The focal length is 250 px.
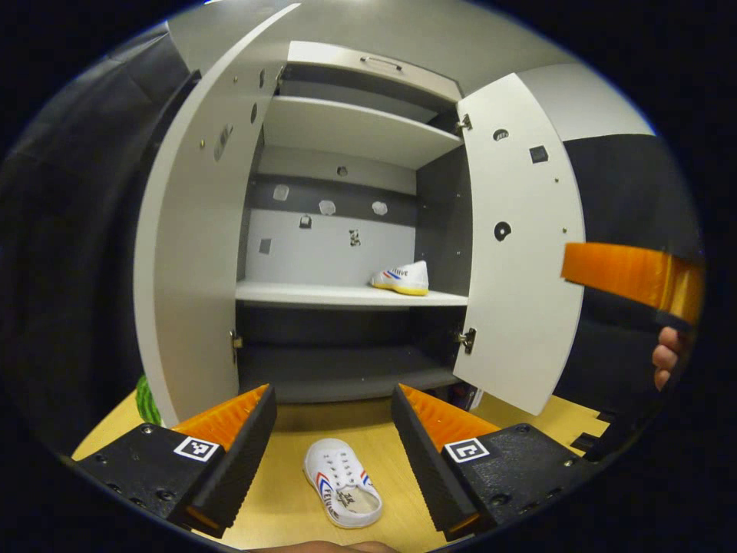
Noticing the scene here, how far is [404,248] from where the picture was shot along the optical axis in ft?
2.434

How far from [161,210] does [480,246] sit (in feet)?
1.717

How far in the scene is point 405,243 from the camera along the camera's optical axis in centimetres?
74.3

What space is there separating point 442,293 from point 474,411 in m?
0.359

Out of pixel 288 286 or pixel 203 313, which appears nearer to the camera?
pixel 203 313

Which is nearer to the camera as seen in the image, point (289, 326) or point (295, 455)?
point (295, 455)

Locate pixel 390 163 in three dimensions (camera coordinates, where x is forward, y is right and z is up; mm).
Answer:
(717, 81, 412)

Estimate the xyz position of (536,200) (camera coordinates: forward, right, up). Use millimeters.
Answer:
(338, 302, 150)

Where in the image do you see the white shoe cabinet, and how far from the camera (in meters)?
[336, 296], 0.393 meters

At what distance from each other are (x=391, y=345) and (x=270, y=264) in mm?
419

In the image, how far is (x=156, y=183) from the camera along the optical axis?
8.5 cm

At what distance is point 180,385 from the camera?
0.117m

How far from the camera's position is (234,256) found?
0.317m

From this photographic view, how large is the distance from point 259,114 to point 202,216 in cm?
27.9

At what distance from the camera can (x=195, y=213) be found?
14.5 centimetres

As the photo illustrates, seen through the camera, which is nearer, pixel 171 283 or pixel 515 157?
pixel 171 283

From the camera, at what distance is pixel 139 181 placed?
0.506m

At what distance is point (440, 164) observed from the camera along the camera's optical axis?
62.3 cm
